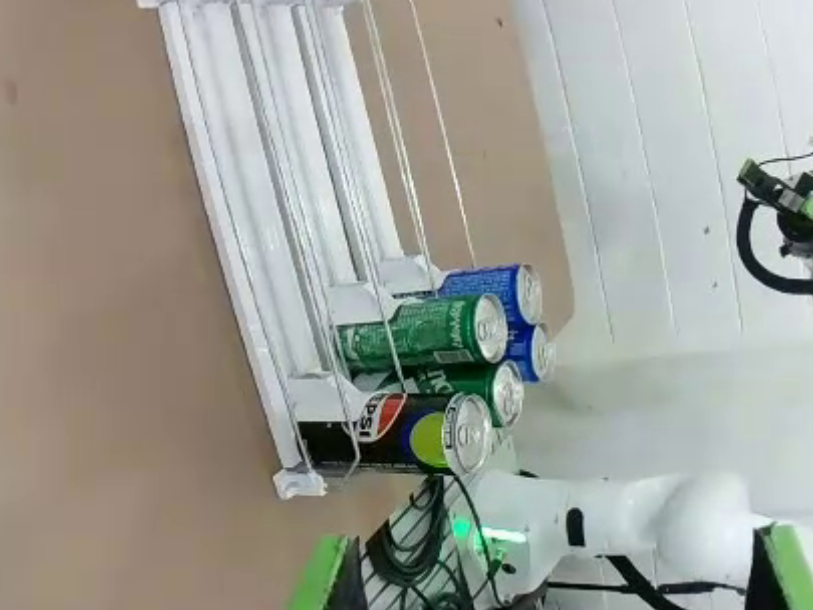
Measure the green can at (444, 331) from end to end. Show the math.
True span ≈ 13.0 cm
Edge pixels: (340, 342), (506, 326)
Span in pixels = √((506 − 340)² + (342 − 326)²) = 167 px
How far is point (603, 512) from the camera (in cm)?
96.1
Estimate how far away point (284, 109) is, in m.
0.54
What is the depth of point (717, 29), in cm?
167.1
